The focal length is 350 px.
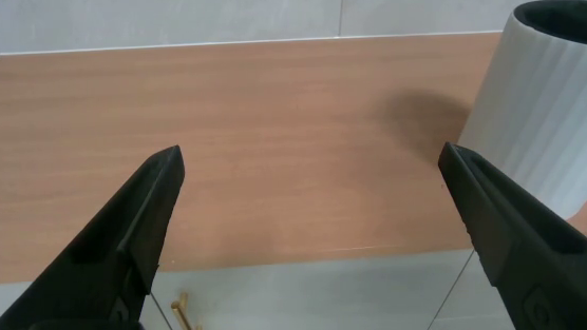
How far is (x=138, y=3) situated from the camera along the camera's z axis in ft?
2.175

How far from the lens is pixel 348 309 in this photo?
0.457m

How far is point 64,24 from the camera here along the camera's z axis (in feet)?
2.214

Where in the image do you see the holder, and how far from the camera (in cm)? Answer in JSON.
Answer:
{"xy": [553, 104], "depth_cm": 29.6}

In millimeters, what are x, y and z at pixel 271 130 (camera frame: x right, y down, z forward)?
(-29, -46, 451)

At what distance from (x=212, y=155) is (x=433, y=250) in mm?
261

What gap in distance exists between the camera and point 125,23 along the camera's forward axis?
2.243 feet

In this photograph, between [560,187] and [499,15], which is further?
[499,15]

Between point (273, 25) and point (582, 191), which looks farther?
point (273, 25)

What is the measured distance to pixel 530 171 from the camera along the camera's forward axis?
336 mm

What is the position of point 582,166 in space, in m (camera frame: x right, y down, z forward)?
(0.266, 0.001, 0.316)

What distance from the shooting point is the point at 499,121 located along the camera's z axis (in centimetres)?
33.0

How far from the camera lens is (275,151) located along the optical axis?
0.420 meters

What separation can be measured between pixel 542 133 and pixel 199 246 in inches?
12.99

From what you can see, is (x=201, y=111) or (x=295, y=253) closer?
(x=295, y=253)

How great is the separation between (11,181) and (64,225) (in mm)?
107

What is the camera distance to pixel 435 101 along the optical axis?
516 millimetres

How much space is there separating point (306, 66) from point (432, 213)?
344 millimetres
